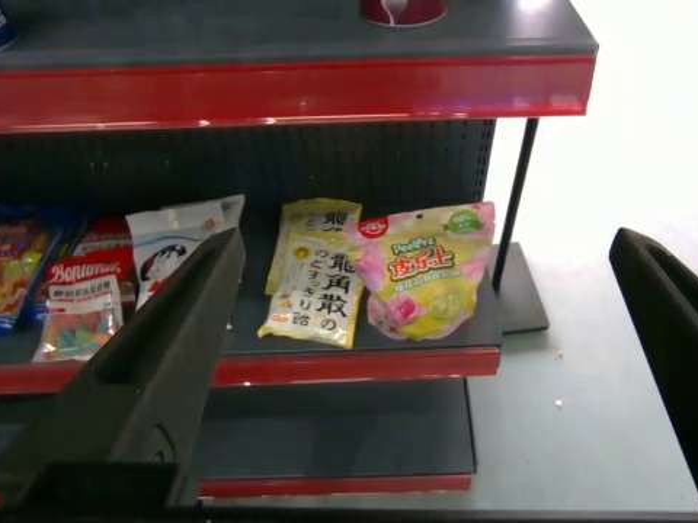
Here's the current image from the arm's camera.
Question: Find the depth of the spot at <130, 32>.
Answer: Roughly 372 mm.

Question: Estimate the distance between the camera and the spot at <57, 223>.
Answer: Roughly 827 mm.

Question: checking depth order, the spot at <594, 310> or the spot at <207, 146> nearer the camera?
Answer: The spot at <207, 146>.

